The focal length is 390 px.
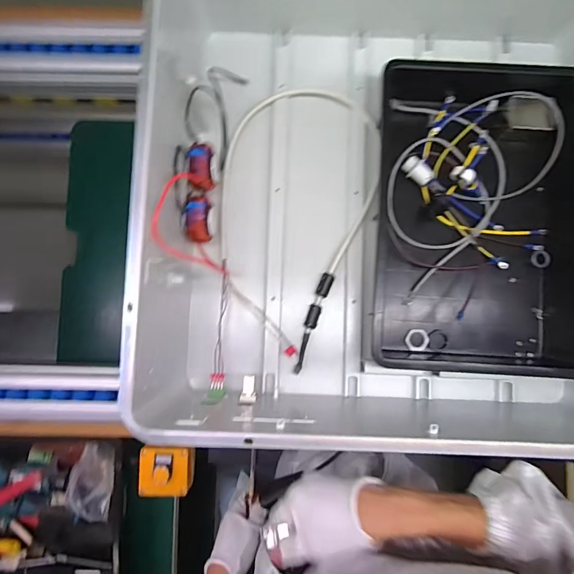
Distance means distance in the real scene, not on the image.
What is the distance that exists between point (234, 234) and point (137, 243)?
0.757ft

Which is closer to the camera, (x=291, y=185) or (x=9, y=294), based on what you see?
(x=291, y=185)

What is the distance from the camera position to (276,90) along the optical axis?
640mm

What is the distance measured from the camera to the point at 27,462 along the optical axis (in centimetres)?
70.2

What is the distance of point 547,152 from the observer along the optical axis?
0.586 metres

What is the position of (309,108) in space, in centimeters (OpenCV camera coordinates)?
(3.6, -28.8, 63.0)

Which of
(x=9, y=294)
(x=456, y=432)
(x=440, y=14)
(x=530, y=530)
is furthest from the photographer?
(x=9, y=294)

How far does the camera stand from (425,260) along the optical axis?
0.598 metres

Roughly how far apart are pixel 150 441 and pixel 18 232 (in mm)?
1646

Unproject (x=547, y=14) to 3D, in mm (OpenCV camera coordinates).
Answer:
(399, -417, 598)

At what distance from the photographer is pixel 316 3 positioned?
692 millimetres

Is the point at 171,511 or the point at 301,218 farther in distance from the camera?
the point at 171,511

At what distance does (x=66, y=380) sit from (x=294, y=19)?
840 millimetres

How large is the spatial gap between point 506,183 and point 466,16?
30.7 cm

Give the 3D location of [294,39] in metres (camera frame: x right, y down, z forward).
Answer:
(0.011, -0.400, 0.633)

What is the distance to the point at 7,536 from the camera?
0.704 metres

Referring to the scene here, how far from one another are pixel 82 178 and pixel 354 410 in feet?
2.847

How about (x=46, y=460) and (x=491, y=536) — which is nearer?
(x=491, y=536)

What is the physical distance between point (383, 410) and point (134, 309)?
1.297 feet

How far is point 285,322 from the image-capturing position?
60.9cm

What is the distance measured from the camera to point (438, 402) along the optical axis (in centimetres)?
59.4

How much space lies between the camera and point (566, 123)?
57.2cm

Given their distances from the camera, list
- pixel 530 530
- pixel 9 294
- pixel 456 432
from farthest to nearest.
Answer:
pixel 9 294 → pixel 456 432 → pixel 530 530
